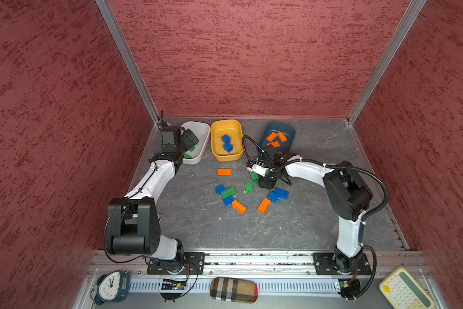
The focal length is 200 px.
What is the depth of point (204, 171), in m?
1.010
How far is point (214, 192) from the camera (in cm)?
93.5
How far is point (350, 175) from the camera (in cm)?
53.7
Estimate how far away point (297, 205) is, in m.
0.905
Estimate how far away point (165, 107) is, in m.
1.220
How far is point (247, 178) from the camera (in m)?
0.983
